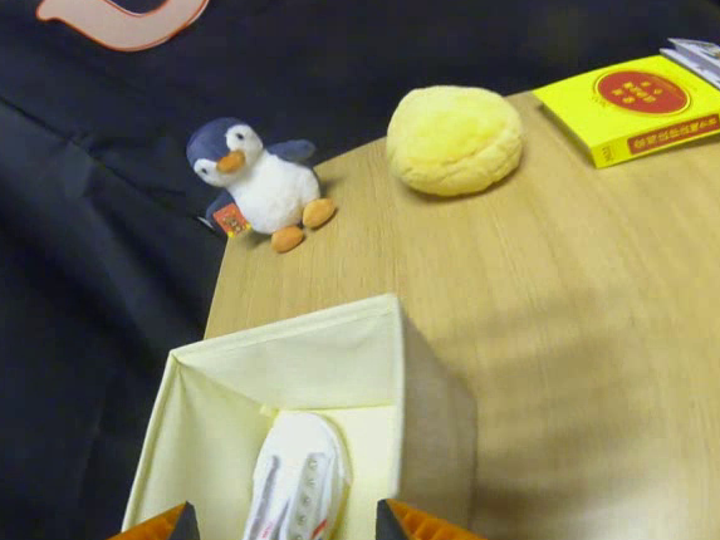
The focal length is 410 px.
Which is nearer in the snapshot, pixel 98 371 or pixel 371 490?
pixel 371 490

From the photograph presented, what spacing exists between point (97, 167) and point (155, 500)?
0.794 m

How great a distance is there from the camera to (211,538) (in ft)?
0.840

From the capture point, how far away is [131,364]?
770mm

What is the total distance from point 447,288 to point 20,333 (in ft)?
2.401

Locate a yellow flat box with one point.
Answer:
(636, 108)

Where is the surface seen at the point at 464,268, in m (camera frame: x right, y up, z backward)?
(0.107, 0.005, -0.416)

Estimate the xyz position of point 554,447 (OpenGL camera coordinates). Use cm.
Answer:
(16.1, -14.6, -27.0)

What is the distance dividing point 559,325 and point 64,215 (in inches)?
34.72

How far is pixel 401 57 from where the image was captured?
0.584 m

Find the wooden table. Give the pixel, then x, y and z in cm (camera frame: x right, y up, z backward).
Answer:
[631, 317], at (24.0, -3.1, -30.2)

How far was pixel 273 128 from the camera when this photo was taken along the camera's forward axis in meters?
0.717

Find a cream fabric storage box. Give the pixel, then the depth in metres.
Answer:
[430,403], 0.214 metres

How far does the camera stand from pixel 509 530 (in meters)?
0.243

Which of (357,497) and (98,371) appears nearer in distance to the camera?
(357,497)

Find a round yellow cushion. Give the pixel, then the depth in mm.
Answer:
(455,140), 406 mm

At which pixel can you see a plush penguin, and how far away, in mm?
(259,185), 513 mm

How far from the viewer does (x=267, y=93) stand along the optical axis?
65.7 centimetres

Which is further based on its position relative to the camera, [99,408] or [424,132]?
[99,408]

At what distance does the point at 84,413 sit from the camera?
62.4cm

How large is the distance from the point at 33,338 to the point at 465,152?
78.7 centimetres

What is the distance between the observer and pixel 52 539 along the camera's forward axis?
0.430m
